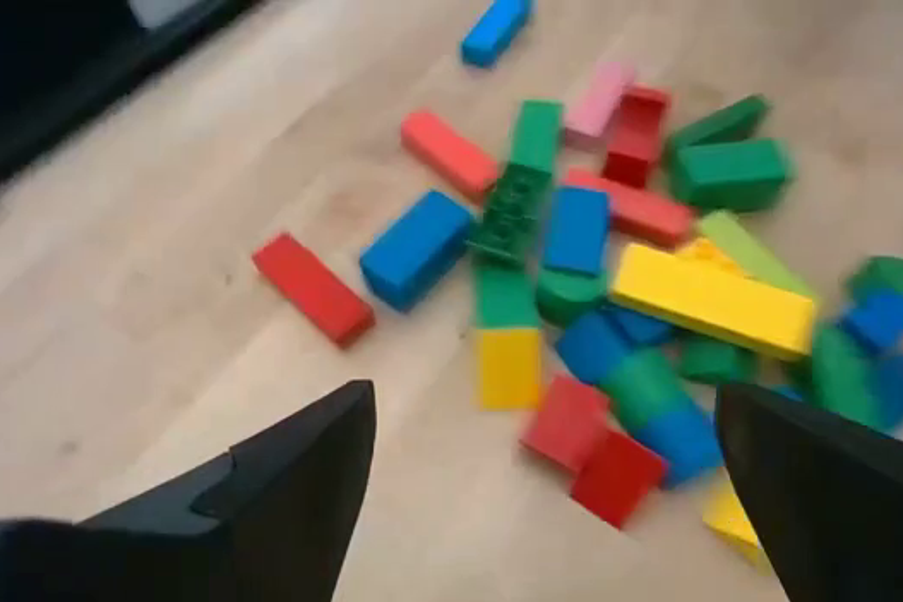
Input: What is wider in real life, the green block seen at column 729, row 177 or the small red block seen at column 622, row 472?
Output: green block
Input: Looking at this image, is the green block seen at column 729, row 177 placed to the right or the left of the long red block seen at column 309, row 285?
Output: right
Input: What 3D move in camera directions (left/right, up/down, forward/back) takes the long red block seen at column 309, row 285 to the position of the small red block seen at column 622, row 472? Use mm. Count right and up and forward as positive.
Output: (153, -84, -52)
Input: With respect to the image's vertical axis, is the green block seen at column 729, row 177 displaced down or up from the long red block seen at column 309, row 285?
Output: up
Input: Is the long red block seen at column 309, row 285 narrow enough to grasp if the fingers open to 10 millimetres? True or false?
Output: False.
Input: To bring the blue block seen at column 412, row 254 to the green block seen at column 729, row 177, should the robot move it toward the left or the right side of the image?
Output: right
Input: Hey, can you tell me if the blue block seen at column 412, row 254 is wider than 60 millimetres? True or false?
Output: False.
